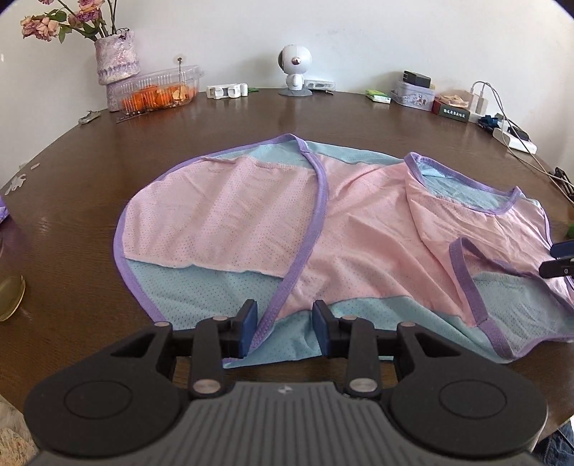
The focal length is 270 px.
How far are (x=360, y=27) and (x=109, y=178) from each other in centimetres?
68.7

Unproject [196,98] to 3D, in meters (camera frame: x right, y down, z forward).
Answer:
(-0.232, -0.369, 0.593)

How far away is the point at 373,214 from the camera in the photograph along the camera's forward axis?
0.24 metres

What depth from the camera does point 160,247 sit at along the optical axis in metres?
0.21

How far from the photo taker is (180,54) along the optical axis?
58.3 centimetres

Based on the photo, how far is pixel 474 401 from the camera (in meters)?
0.04

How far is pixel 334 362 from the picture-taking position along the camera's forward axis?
148mm

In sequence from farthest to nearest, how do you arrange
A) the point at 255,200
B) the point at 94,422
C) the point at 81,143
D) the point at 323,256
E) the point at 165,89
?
the point at 165,89 → the point at 81,143 → the point at 255,200 → the point at 323,256 → the point at 94,422

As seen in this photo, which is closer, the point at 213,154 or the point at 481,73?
the point at 213,154

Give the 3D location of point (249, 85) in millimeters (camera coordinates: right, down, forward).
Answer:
(-104, -438, 656)

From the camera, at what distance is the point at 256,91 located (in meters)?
0.62

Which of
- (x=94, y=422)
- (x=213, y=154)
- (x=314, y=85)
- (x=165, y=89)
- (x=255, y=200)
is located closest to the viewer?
(x=94, y=422)

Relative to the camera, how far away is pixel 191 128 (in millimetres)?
427

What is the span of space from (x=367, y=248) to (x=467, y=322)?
0.336ft

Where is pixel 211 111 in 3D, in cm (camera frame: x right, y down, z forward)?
(-15.6, -27.2, 49.6)

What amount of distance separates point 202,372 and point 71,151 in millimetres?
607

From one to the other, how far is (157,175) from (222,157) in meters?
0.09

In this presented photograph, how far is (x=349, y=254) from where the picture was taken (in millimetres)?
205

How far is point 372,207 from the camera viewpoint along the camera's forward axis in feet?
0.83

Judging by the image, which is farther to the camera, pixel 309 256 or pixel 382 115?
pixel 382 115

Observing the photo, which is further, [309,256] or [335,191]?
[335,191]

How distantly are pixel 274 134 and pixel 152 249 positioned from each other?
27.1 centimetres

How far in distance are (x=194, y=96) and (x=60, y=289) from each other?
607 millimetres
